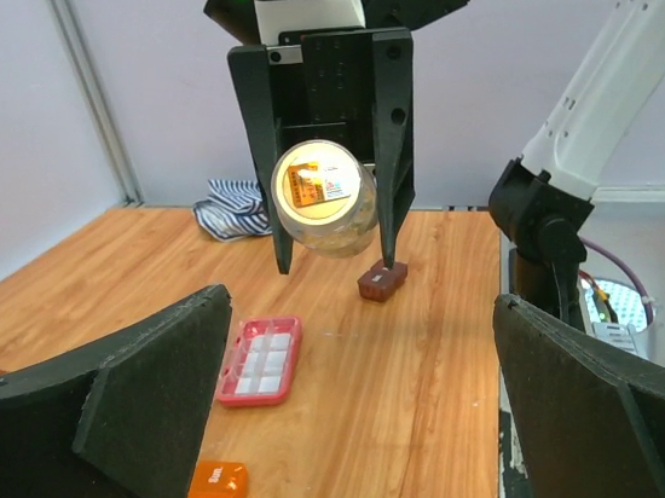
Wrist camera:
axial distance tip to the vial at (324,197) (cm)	6
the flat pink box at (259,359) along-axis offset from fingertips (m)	0.13
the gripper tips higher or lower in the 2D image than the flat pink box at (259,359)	higher
